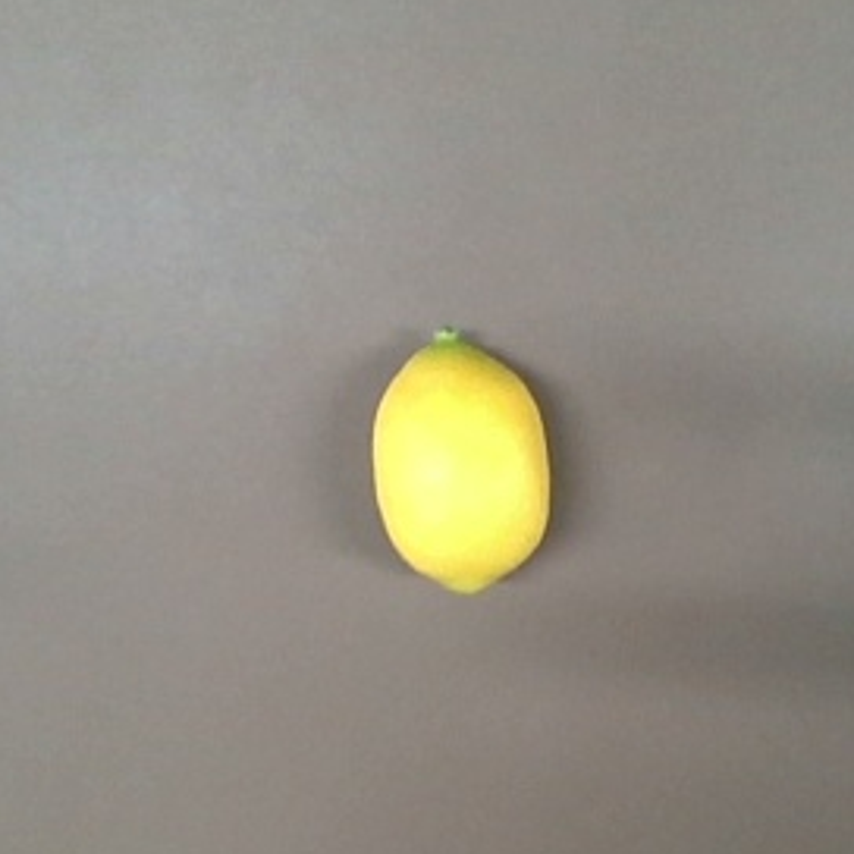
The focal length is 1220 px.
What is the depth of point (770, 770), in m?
0.491
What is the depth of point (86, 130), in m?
0.449
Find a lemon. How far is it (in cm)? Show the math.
Location: (456, 444)
Opposite edges: (461, 334), (461, 591)
Apparent span = 591 − 334 = 257 px
Real span ≈ 9.3 cm
Distance from the camera = focal length × real span / apparent span = 1220 × 9.3 / 257 = 44.1 cm
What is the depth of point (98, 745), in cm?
49.7
